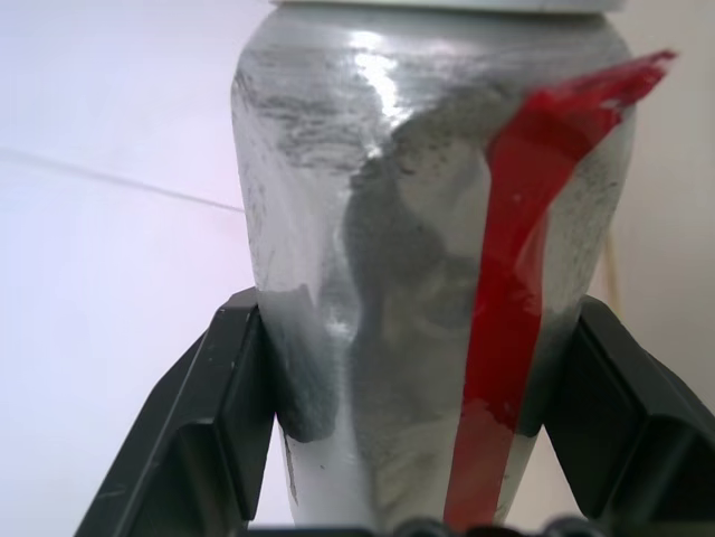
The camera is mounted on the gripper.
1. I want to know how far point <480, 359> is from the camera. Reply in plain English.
Maybe 64mm.
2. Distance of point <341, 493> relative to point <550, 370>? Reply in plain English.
Looks like 41mm.
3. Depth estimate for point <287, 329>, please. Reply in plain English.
66mm.
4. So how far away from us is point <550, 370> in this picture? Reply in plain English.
Estimated at 72mm.
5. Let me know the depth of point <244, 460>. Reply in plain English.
I'd estimate 67mm.
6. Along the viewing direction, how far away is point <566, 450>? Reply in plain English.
Roughly 75mm from the viewpoint.
